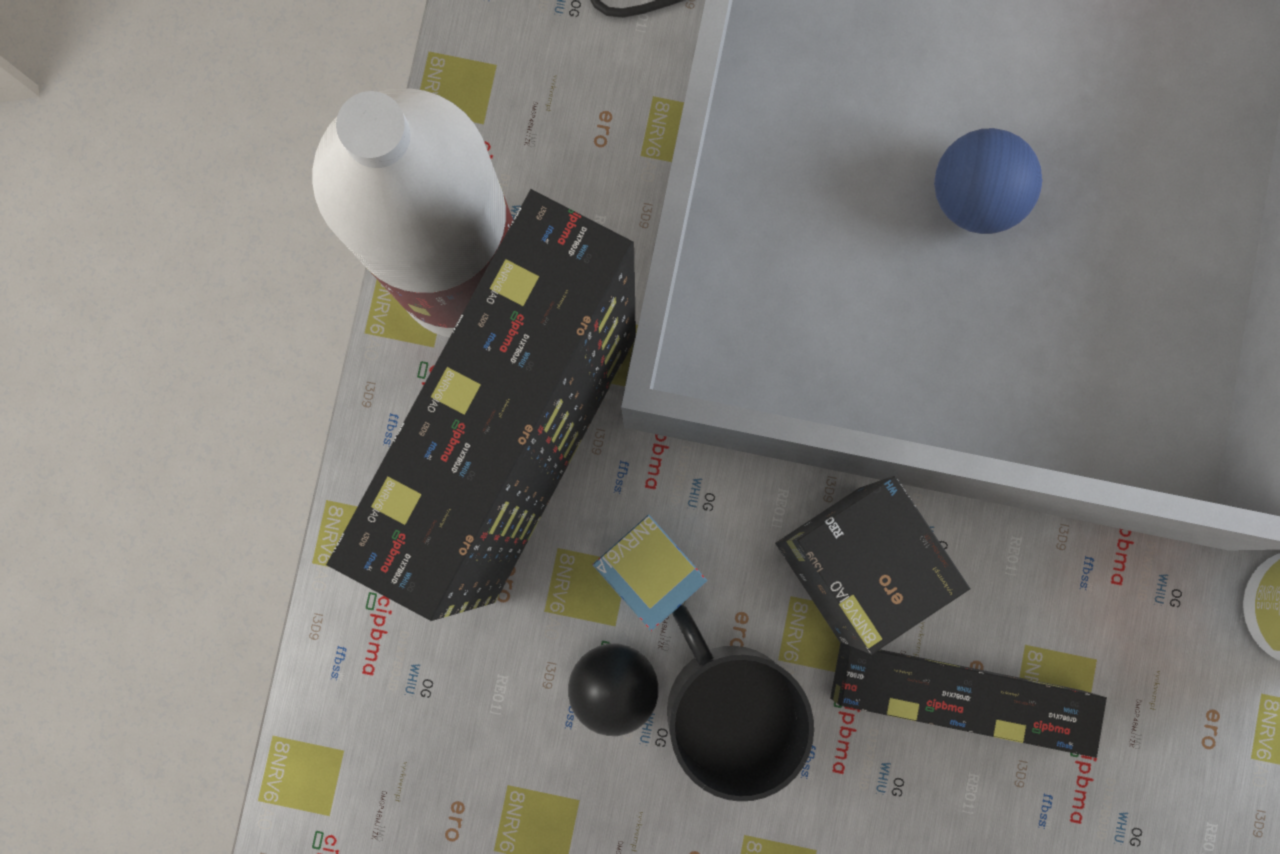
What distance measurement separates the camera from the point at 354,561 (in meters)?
0.619

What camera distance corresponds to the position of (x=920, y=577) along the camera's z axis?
0.765 meters

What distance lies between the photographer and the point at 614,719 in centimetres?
83.2

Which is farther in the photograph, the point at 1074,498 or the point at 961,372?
the point at 961,372

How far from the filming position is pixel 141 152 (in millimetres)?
1637

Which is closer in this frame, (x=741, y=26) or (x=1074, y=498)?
(x=1074, y=498)

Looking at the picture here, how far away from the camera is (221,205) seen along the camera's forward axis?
1.630 meters

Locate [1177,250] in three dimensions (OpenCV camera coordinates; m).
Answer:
(0.355, -0.117, 0.910)

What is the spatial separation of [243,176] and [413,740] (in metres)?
0.958

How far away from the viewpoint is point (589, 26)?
92.8 centimetres

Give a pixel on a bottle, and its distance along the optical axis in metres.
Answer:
(412, 199), 0.643 metres

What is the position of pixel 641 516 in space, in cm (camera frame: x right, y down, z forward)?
(0.1, 5.8, 89.6)

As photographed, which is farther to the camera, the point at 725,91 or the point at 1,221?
the point at 1,221

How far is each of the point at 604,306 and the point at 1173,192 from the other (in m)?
0.466

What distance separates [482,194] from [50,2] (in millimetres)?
1230

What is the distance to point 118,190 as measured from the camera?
1.632m

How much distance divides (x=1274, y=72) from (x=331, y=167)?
0.642 metres

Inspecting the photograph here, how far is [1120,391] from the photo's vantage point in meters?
0.901
